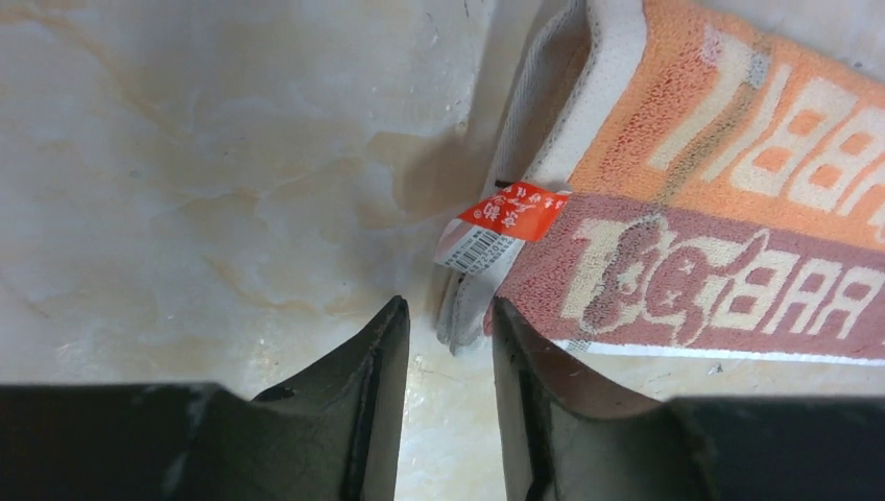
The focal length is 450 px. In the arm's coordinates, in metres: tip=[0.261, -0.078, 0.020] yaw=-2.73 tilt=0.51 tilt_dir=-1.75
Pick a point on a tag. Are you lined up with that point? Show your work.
Tag: at (515, 216)
Where the gripper would land: (445, 301)
Gap right in the picture ~ 0.013 m
Gap up in the picture ~ 0.038 m
Picture right, in the arm's axes = (cos(yaw), sin(yaw)) = (cos(-2.73), sin(-2.73)) = (-0.916, -0.400)
Picture up, in the arm's axes = (-sin(yaw), cos(yaw)) = (0.400, -0.916)
Move = gap right * picture right + gap up * picture up = 0.013 * (-0.916, -0.400) + 0.038 * (0.400, -0.916) = (0.003, -0.040) m
Goal = tip + move = (0.261, -0.078) + (0.003, -0.040) = (0.264, -0.118) m
Distance to move = sqrt(0.003**2 + (-0.040)**2) = 0.040 m
Lined up (within 0.02 m)? 0.040 >= 0.02, so no
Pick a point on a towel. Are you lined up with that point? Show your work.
Towel: at (708, 256)
Where the gripper would land: (445, 301)
Gap right in the picture ~ 0.109 m
Gap up in the picture ~ 0.003 m
Picture right, in the arm's axes = (cos(yaw), sin(yaw)) = (cos(-2.73), sin(-2.73)) = (-0.916, -0.400)
Picture up, in the arm's axes = (-sin(yaw), cos(yaw)) = (0.400, -0.916)
Move = gap right * picture right + gap up * picture up = 0.109 * (-0.916, -0.400) + 0.003 * (0.400, -0.916) = (-0.099, -0.046) m
Goal = tip + move = (0.261, -0.078) + (-0.099, -0.046) = (0.162, -0.124) m
Distance to move = sqrt((-0.099)**2 + (-0.046)**2) = 0.109 m
Lined up (within 0.02 m)? 0.109 >= 0.02, so no
